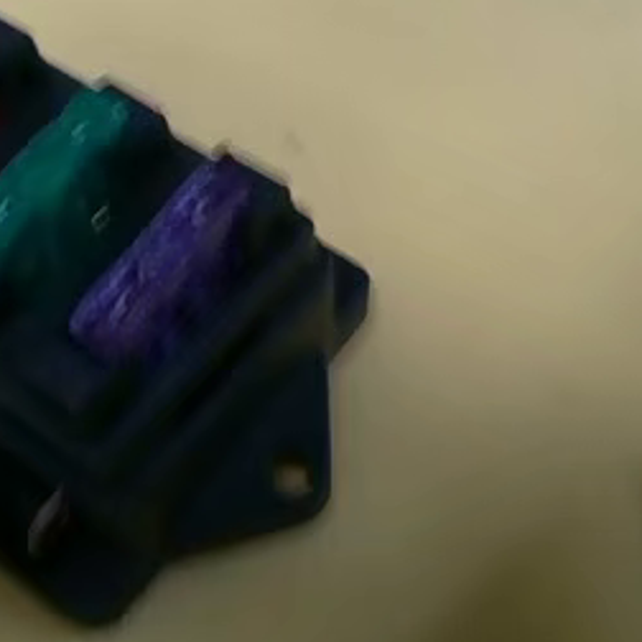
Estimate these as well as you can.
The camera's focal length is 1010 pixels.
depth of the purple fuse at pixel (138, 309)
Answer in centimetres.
approx. 9.2cm

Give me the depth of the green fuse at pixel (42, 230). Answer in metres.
approx. 0.095m

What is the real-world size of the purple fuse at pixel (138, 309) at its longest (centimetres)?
approx. 2.2cm

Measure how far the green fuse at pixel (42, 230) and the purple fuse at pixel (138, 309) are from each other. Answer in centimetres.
approx. 1.3cm

